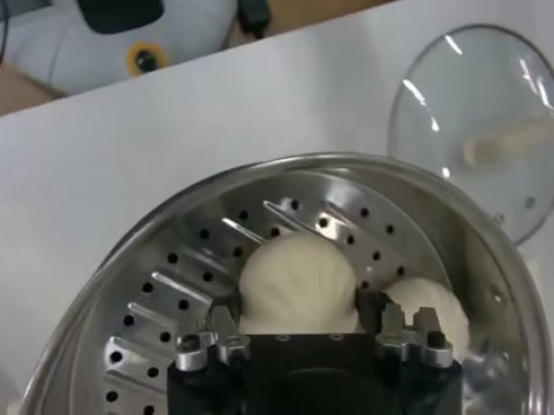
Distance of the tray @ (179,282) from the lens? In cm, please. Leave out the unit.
23.7
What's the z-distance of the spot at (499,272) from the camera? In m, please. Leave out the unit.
0.229
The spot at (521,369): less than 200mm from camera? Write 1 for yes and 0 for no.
0
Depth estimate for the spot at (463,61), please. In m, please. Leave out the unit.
0.467
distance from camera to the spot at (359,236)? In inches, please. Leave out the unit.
10.5
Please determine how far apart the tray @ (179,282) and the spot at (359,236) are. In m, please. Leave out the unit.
0.128
